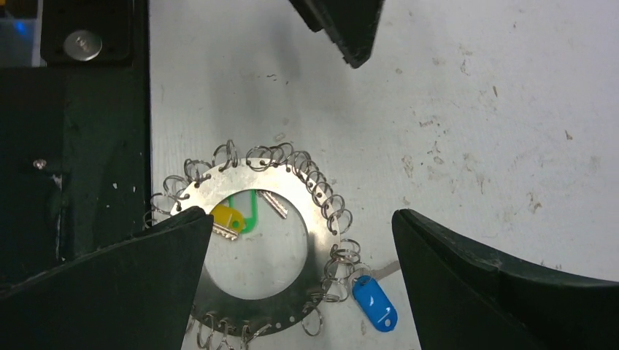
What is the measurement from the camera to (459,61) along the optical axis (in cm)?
34.0

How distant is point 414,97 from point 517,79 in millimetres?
131

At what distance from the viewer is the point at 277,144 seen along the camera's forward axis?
28.3 centimetres

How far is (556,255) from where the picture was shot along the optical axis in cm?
29.8

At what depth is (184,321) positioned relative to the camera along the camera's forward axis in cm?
12.0

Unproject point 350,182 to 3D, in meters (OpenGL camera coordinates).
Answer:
(0.039, -0.007, -0.284)

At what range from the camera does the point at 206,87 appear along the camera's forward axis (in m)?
0.286

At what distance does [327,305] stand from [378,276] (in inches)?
1.92

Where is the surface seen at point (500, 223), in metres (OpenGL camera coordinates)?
(0.183, -0.046, -0.297)

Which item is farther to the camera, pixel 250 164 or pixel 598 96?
pixel 598 96

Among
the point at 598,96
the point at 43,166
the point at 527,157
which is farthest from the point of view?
the point at 598,96

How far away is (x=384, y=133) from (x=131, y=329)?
0.262 meters

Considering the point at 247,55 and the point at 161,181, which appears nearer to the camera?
the point at 161,181

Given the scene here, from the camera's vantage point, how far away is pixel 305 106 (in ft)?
0.974

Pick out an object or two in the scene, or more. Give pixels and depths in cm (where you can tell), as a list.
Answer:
- blue key (374, 302): 25.2 cm
- yellow key (225, 216): 25.5 cm
- green key (254, 219): 26.0 cm
- keyring (317, 241)

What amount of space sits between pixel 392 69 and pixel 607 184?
0.257 m

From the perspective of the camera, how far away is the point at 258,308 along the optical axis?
24.4 centimetres

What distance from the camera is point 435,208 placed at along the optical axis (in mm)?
291
